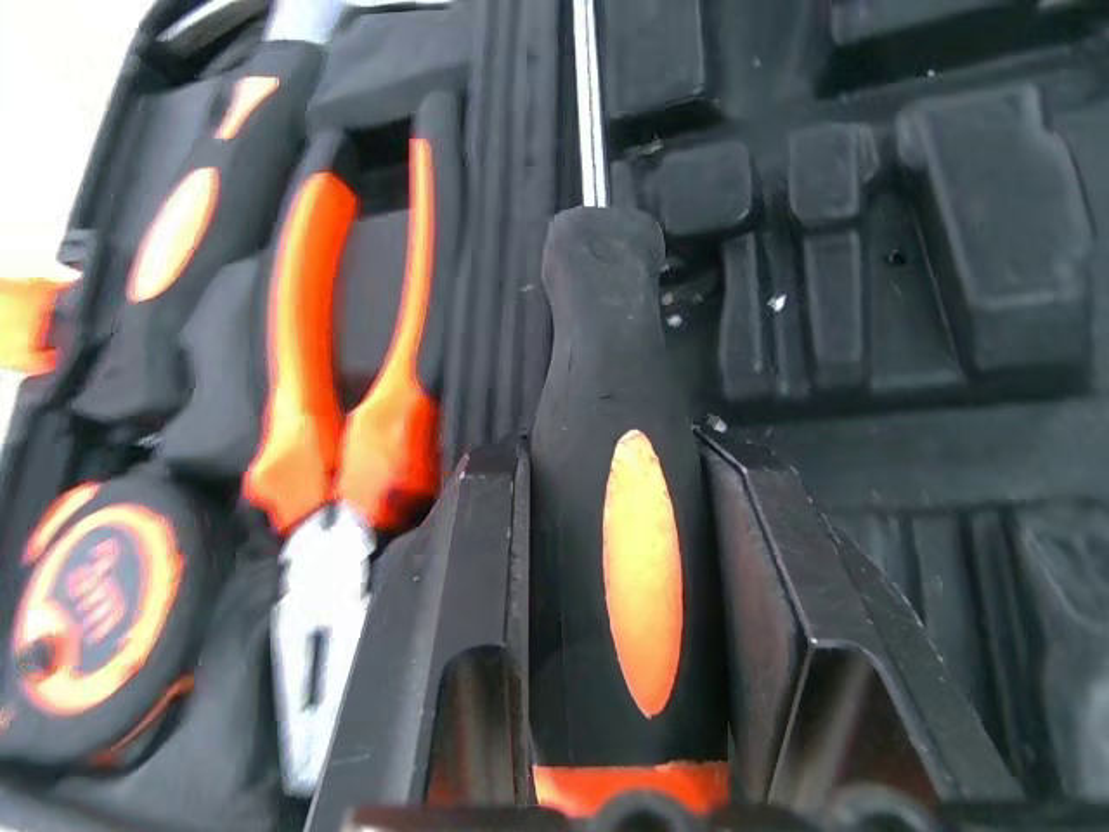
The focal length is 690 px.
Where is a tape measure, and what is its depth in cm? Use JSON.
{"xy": [97, 590], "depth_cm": 15.0}
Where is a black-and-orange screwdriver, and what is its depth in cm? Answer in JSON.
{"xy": [640, 553], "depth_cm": 7.4}
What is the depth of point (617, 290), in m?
0.09
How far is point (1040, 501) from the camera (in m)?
0.11
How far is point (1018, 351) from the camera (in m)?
0.10
